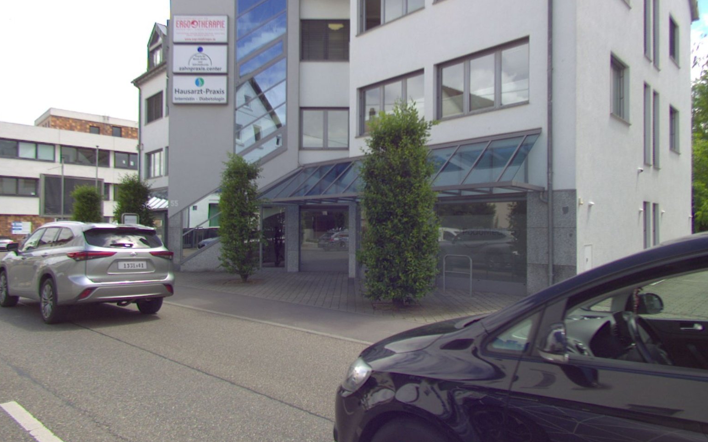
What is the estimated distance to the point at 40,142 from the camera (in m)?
46.0

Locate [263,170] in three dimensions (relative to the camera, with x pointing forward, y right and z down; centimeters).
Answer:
(1658, -327, -180)

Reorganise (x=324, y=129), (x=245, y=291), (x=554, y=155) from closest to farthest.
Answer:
1. (x=554, y=155)
2. (x=245, y=291)
3. (x=324, y=129)

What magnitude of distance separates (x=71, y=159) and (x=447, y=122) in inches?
2033

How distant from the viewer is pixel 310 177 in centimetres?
1698

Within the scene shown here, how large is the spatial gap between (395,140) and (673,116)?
47.5ft

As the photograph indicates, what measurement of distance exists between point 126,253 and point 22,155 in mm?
48979

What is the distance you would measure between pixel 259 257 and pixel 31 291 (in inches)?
254

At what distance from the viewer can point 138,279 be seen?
24.1ft

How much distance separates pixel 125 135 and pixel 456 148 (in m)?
52.8

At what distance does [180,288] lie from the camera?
26.1 ft

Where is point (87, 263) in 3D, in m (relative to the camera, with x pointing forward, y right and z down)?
(6.89, -4.05, 0.63)

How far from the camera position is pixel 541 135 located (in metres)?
10.5

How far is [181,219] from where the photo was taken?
16608 millimetres

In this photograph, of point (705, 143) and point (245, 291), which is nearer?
point (245, 291)

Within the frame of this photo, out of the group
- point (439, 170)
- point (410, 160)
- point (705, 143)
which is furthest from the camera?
point (705, 143)

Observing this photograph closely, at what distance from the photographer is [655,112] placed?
15.3 metres

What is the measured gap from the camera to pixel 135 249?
7.32m

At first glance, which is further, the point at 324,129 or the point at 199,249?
the point at 324,129

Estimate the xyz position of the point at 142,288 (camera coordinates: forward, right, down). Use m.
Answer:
(7.35, -3.42, 1.07)

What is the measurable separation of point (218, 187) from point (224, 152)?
3502 mm

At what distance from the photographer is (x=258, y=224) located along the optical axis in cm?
1369
